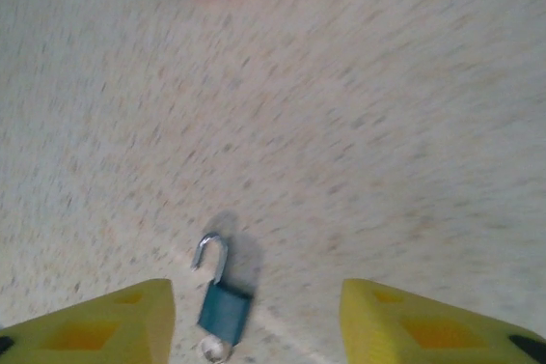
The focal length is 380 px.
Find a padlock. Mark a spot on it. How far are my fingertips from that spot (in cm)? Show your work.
Where the fingertips would meet: at (256, 297), depth ≈ 9.3 cm
Padlock: at (225, 310), depth ≈ 19.1 cm
Ahead = object depth - fingertip depth = 19.1 - 9.3 = 9.8 cm
Right of the fingertips ≈ -1.5 cm
Down from the fingertips ≈ 4.3 cm
Distance = √(ahead² + right² + down²) = √(9.8² + (-1.5)² + 4.3²) = 10.8 cm
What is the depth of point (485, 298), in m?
0.15
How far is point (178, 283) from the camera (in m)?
0.21
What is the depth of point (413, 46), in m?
0.18
